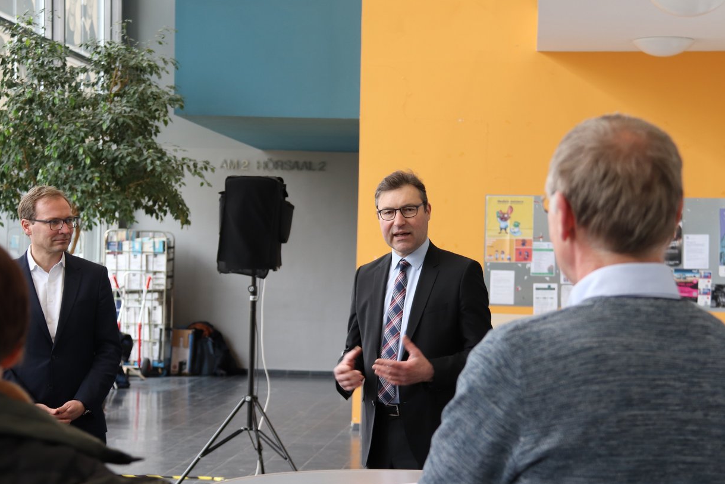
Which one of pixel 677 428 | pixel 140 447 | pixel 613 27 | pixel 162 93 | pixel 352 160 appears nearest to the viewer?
pixel 677 428

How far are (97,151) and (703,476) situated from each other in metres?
7.79

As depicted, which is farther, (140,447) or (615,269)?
(140,447)

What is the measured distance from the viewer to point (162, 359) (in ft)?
35.4

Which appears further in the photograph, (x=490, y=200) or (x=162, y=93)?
(x=162, y=93)

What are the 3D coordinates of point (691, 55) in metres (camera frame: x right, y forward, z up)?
(2.50, 5.93, 1.41)

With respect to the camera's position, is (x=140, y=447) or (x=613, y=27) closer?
(x=613, y=27)

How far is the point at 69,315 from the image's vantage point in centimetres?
324

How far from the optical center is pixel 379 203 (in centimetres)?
302

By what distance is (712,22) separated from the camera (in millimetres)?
5095

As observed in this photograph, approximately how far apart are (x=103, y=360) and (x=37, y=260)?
20.2 inches

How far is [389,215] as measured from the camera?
296cm

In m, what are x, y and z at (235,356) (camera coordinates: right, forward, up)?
(-1.86, 11.38, -1.67)

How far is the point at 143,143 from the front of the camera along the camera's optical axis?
8.34 meters

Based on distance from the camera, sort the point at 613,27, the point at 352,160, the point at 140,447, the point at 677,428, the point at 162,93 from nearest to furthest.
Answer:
the point at 677,428, the point at 613,27, the point at 140,447, the point at 162,93, the point at 352,160

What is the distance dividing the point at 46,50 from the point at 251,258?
402 centimetres

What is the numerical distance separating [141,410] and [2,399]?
24.9 feet

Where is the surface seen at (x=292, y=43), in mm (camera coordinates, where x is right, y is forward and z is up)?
(-757, 8495, 2154)

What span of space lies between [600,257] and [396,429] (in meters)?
1.72

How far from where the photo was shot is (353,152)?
11.3 meters

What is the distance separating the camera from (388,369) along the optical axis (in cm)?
242

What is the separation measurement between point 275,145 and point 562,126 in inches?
218

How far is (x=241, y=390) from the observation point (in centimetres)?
970
